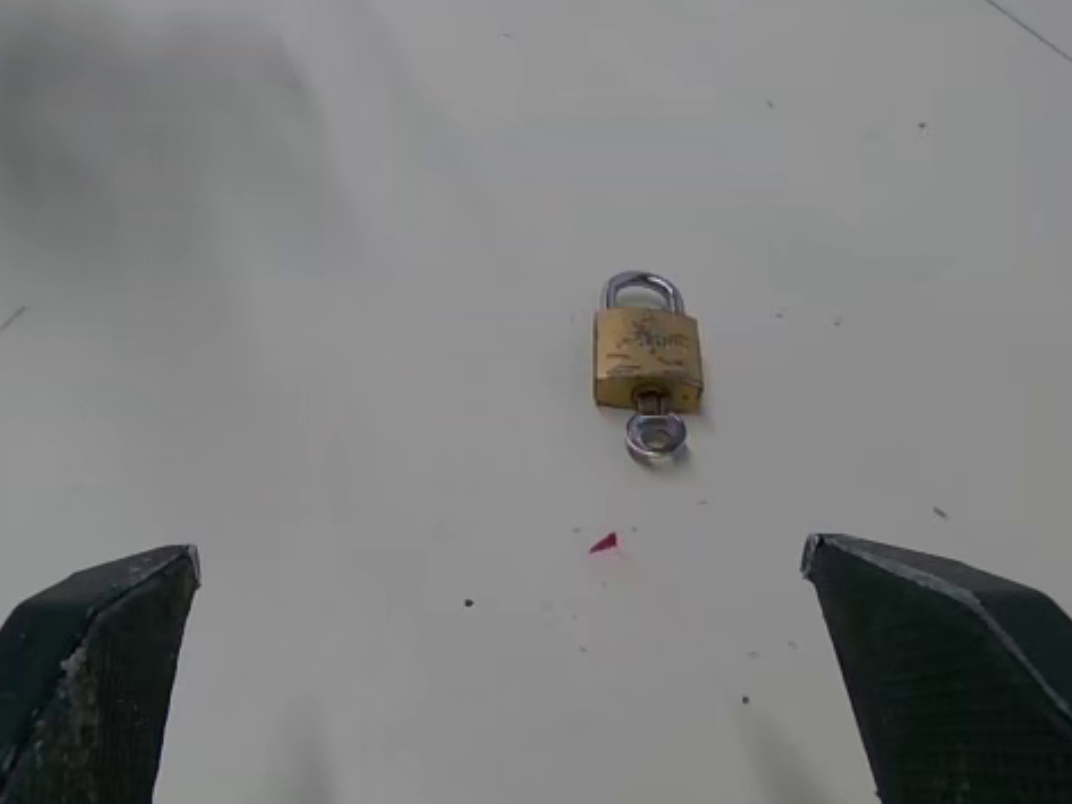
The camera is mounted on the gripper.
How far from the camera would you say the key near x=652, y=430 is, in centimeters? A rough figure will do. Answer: 20
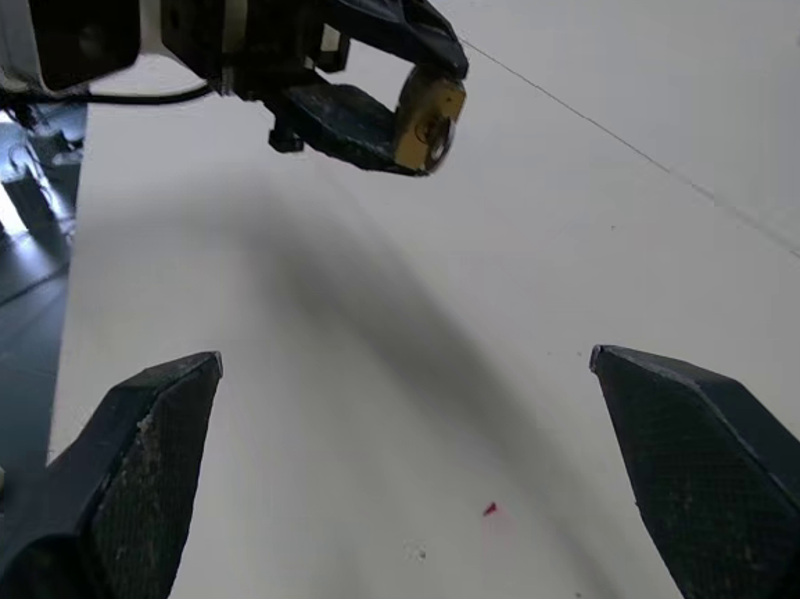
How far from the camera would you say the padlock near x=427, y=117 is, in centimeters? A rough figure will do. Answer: 14
